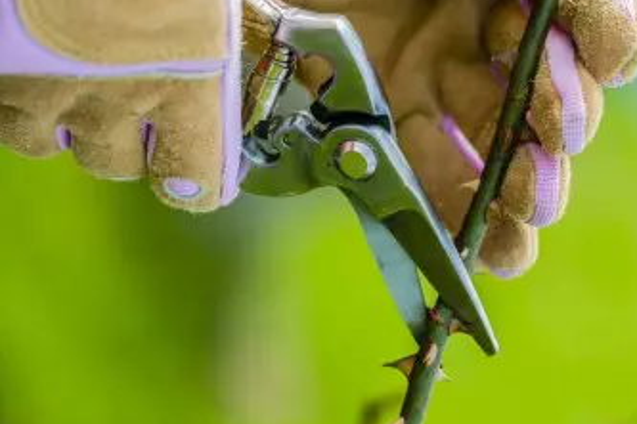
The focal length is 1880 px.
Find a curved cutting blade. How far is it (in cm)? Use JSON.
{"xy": [395, 270], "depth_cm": 56.8}
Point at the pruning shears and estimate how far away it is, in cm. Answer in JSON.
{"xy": [347, 157], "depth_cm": 53.0}
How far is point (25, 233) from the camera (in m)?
0.695
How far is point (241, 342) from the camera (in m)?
0.710
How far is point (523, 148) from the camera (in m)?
0.575
